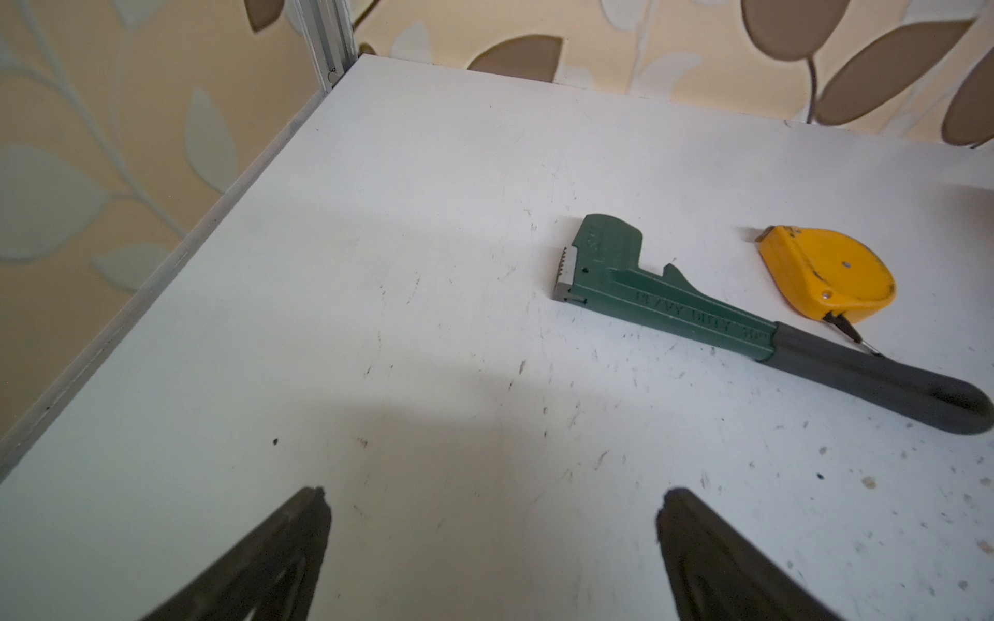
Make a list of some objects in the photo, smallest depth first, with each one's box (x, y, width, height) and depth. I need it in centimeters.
green pipe wrench: [553, 214, 441, 220]; 19.5 cm
yellow tape measure: [757, 226, 139, 119]; 20.4 cm

